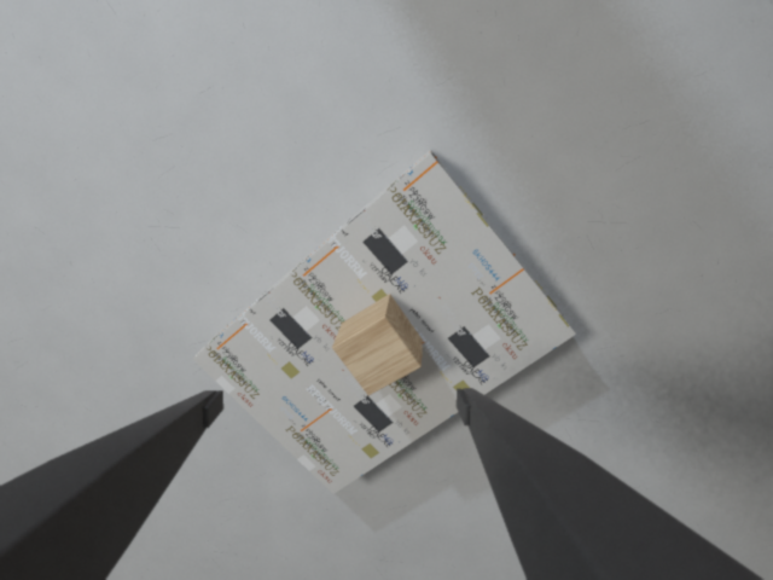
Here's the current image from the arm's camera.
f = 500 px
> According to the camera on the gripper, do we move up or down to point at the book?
up
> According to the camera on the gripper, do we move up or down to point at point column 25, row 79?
up
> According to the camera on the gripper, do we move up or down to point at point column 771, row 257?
up
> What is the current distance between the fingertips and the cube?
0.143 m
